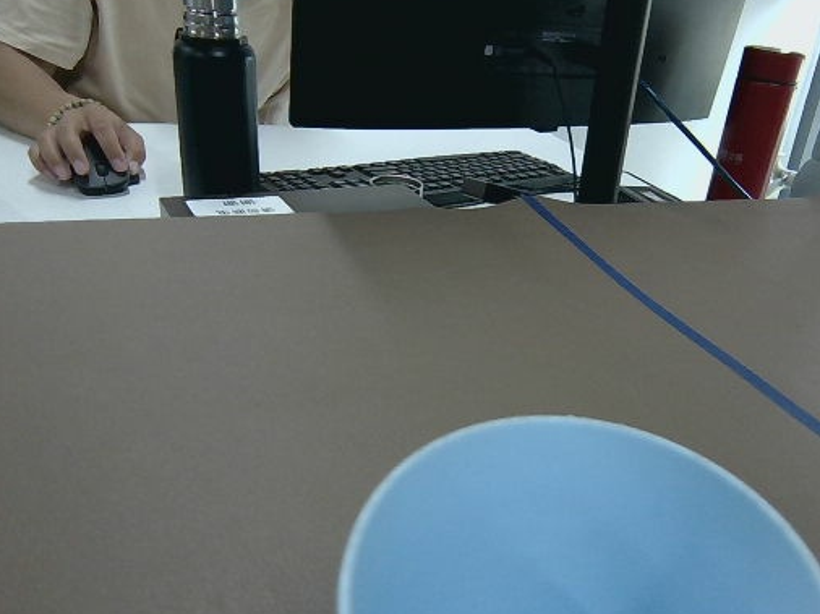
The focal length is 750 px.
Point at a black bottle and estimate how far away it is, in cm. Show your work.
Location: (216, 78)
Opposite edges: (176, 93), (255, 90)
Span in the image = √((255 - 176)² + (93 - 90)²) = 79 px
Real span ≈ 6.8 cm
Distance = focal length · real span / span in the image = 750 · 6.8 / 79 = 64.6 cm
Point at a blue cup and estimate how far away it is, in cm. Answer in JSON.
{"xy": [619, 590], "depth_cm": 18.6}
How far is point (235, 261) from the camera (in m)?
0.454
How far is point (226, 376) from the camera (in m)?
0.340
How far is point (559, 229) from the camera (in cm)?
57.5
